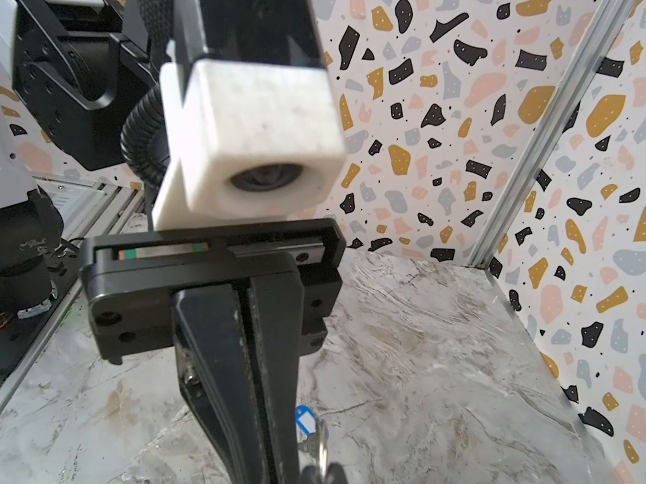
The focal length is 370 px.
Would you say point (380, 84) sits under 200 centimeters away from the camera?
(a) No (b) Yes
(b) Yes
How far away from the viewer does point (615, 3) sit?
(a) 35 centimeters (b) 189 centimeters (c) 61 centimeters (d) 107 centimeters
(c) 61 centimeters
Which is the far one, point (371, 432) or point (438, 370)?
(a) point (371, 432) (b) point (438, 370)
(b) point (438, 370)
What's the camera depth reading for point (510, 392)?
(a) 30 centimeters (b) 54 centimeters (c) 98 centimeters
(b) 54 centimeters
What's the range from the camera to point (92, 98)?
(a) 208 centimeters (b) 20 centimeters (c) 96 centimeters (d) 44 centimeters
(b) 20 centimeters
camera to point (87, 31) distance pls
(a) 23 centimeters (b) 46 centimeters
(a) 23 centimeters
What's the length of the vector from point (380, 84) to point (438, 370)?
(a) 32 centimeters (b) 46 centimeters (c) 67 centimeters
(b) 46 centimeters
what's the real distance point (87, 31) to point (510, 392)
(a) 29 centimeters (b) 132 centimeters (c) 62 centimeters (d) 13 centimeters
(c) 62 centimeters
